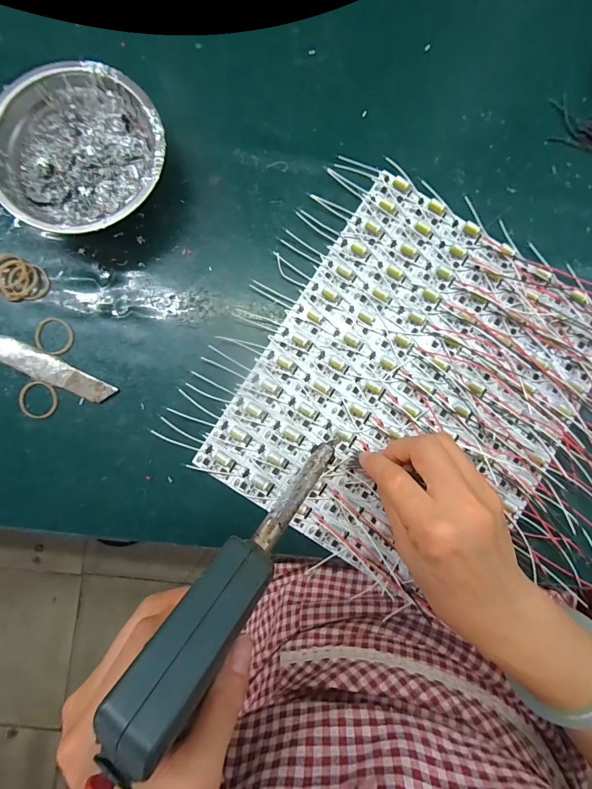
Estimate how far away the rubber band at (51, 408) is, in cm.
28.1
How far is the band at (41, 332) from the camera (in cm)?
28.3
